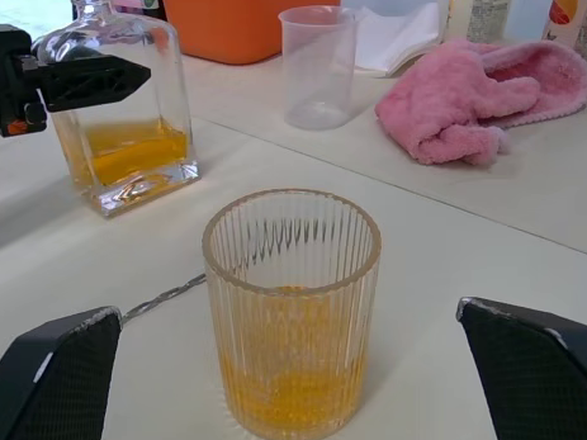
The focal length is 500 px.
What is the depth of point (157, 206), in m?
0.387
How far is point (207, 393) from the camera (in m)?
0.251
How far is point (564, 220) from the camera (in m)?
0.340
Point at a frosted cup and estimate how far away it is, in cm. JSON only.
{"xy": [317, 32], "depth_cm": 42.2}
